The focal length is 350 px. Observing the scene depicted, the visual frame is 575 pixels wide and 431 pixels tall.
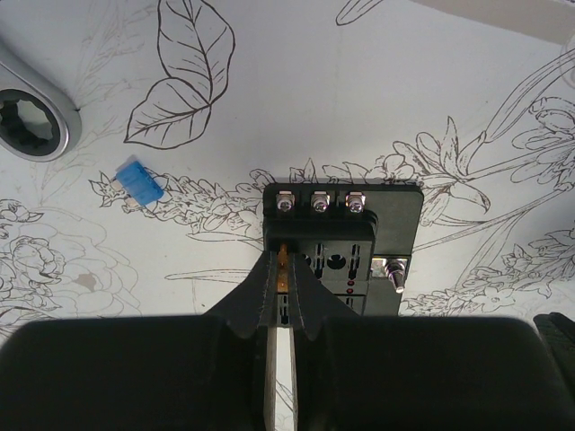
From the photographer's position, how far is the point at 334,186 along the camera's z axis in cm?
15.5

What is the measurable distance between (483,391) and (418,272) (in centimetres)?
16.0

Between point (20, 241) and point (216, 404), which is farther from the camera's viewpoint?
point (20, 241)

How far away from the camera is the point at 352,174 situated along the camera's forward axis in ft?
0.504

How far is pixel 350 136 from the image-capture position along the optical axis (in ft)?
0.475

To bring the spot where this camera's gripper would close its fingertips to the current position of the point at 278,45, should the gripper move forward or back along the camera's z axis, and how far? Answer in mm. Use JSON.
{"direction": "back", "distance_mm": 22}

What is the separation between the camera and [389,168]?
0.497ft

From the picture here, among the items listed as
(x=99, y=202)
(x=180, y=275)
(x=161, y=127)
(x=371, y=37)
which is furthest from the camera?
(x=180, y=275)

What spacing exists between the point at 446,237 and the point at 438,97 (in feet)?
0.224

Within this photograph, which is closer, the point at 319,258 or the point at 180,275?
the point at 319,258

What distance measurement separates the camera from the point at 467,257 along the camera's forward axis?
17.5cm

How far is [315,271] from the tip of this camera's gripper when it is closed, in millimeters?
21

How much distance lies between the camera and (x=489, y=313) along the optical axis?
0.641 feet

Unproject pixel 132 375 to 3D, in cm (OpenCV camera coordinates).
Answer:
(-1.4, 1.4, 3.1)

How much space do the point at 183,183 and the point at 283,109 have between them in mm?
56

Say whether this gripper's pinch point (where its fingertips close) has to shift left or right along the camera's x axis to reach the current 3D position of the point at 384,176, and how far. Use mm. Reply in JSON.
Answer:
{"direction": "right", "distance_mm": 48}

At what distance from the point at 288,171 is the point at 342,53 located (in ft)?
0.169

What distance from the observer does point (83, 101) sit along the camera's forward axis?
14.1cm

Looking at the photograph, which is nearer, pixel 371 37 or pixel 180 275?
pixel 371 37

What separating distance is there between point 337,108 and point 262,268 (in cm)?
7.0

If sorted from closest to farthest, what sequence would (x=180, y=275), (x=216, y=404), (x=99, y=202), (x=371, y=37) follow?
(x=216, y=404), (x=371, y=37), (x=99, y=202), (x=180, y=275)

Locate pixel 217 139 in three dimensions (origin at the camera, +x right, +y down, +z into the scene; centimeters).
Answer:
(-2.9, -3.2, 14.7)

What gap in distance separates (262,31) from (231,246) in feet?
0.321

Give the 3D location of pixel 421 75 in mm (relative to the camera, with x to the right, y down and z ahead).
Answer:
(50, -53, 131)

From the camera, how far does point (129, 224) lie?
172 mm

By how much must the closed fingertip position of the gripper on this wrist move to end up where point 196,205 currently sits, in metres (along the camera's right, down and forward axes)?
(-0.037, -0.023, 0.015)

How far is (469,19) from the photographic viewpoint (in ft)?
0.397
